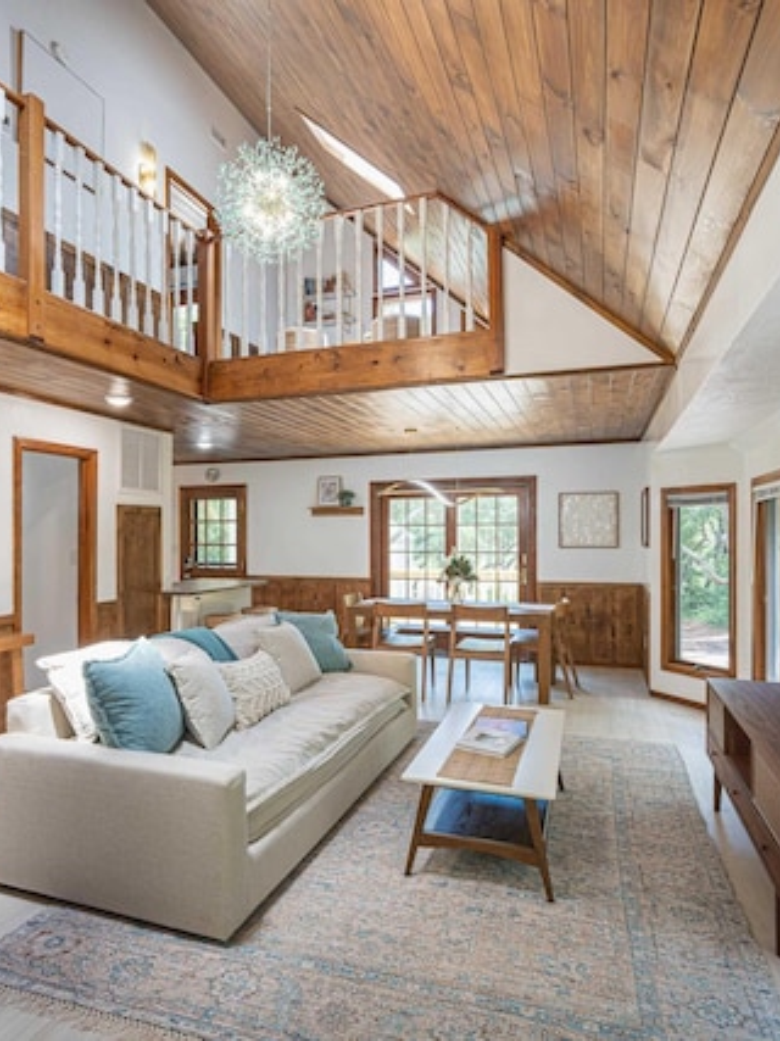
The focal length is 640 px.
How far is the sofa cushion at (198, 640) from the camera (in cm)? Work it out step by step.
Edges: (176, 631), (234, 661)
Real span: about 34.9 cm
Apparent span = sqrt((234 - 176)^2 + (661 - 631)^2) = 65 px
Distance from the camera = focal length * real span / apparent span = 640 * 34.9 / 65 = 343.6 cm
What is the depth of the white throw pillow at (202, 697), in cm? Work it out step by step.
Edges: (188, 656), (215, 747)
Real span: about 41.5 cm
Apparent span = sqrt((215 - 188)^2 + (747 - 656)^2) = 95 px
Distance from the camera = focal length * real span / apparent span = 640 * 41.5 / 95 = 279.6 cm
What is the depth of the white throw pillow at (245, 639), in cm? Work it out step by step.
Edges: (231, 651), (274, 616)
Real span: about 32.1 cm
Apparent span = sqrt((274 - 231)^2 + (651 - 616)^2) = 55 px
Distance from the camera = focal length * real span / apparent span = 640 * 32.1 / 55 = 373.5 cm
